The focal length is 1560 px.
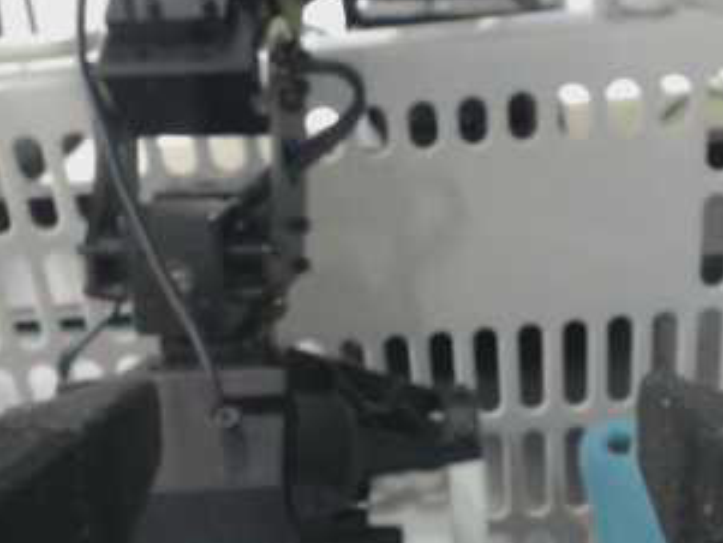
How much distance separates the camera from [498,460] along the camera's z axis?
0.507m

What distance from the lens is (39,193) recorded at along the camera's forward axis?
48.8 cm

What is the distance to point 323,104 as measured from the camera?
17.75 inches

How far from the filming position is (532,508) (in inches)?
20.19

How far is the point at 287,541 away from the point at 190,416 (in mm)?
37

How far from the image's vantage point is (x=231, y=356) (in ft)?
1.244

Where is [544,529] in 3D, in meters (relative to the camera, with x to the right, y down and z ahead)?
(0.060, 0.084, 0.507)

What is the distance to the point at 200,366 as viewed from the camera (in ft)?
1.231

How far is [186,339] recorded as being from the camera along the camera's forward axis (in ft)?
1.243

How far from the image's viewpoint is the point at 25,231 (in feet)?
1.588

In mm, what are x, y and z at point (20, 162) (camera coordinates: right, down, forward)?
(-107, -34, 494)

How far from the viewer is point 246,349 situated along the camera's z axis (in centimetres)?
38.1

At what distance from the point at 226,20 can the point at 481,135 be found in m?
0.099

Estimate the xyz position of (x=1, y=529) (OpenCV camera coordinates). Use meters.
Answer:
(-0.027, 0.019, 0.116)
